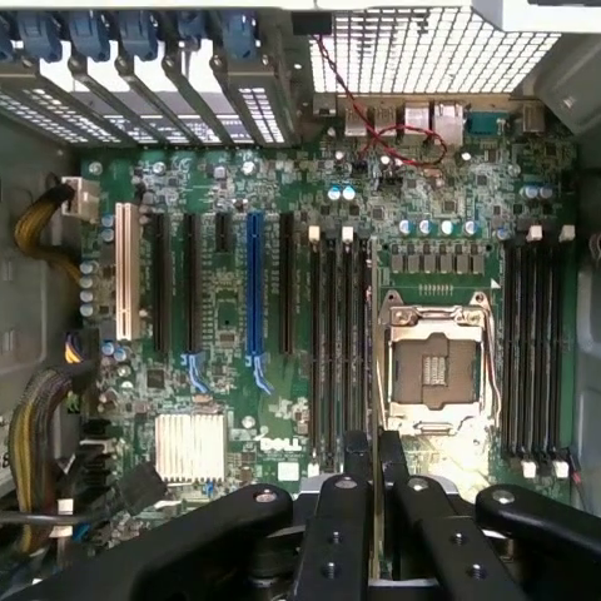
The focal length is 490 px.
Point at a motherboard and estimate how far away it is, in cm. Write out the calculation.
Location: (281, 301)
Edges: (101, 345), (572, 312)
Span in the image = √((572 − 101)² + (345 − 312)²) = 472 px
Actual span ≈ 30.5 cm
Distance = focal length × actual span / span in the image = 490 × 30.5 / 472 = 31.7 cm
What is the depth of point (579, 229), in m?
0.315
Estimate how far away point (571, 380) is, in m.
0.318
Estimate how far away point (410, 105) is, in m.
0.287
